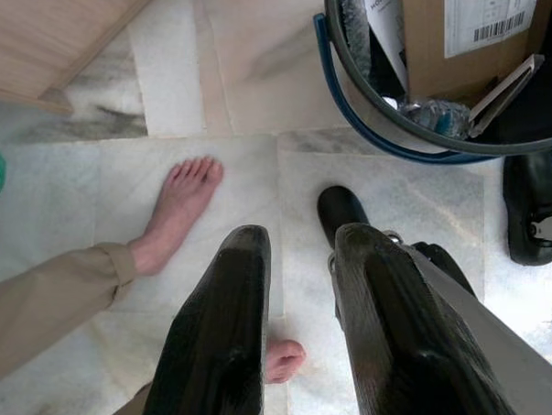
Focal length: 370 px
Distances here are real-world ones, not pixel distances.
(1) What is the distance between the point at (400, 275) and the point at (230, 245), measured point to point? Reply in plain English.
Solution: I'd say 1.3 inches.
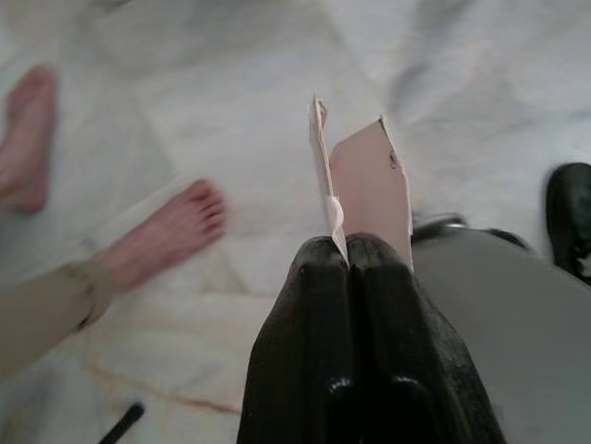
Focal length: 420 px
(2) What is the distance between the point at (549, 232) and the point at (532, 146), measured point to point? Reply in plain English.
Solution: I'd say 4.8 inches.
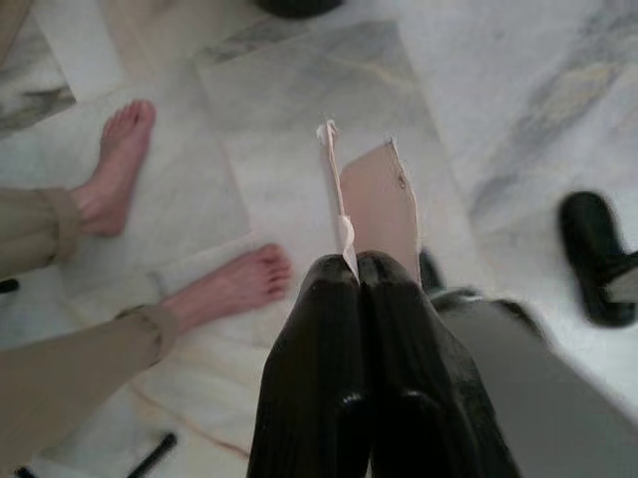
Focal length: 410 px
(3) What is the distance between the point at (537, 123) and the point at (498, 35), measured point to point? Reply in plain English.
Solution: I'd say 5.7 inches.
